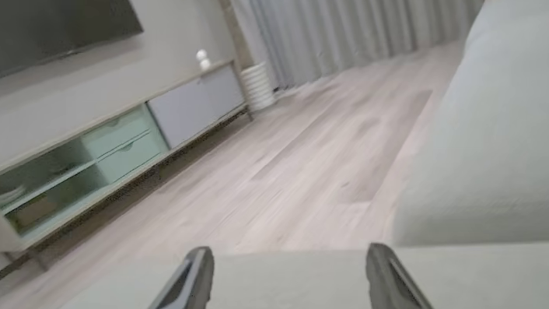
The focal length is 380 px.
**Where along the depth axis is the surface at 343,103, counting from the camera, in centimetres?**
265.0 centimetres

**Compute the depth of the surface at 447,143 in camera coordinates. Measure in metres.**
0.578 metres

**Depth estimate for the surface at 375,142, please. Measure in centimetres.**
171.5 centimetres

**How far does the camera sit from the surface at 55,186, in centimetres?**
195.7 centimetres

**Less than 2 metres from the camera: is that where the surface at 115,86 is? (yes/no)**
no

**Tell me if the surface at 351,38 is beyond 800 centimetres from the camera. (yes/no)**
no

